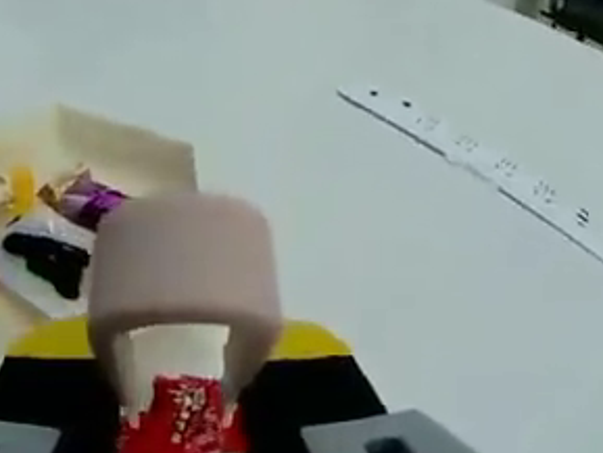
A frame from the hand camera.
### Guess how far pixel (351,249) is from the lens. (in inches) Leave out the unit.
10.8

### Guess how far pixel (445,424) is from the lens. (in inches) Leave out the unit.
7.8

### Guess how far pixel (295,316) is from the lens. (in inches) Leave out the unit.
9.2

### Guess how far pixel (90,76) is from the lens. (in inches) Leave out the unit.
15.1

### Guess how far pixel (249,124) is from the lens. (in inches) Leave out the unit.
14.0

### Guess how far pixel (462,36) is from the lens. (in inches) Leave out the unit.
23.1

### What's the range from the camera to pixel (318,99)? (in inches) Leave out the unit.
15.8

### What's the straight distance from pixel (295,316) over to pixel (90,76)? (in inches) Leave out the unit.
12.6

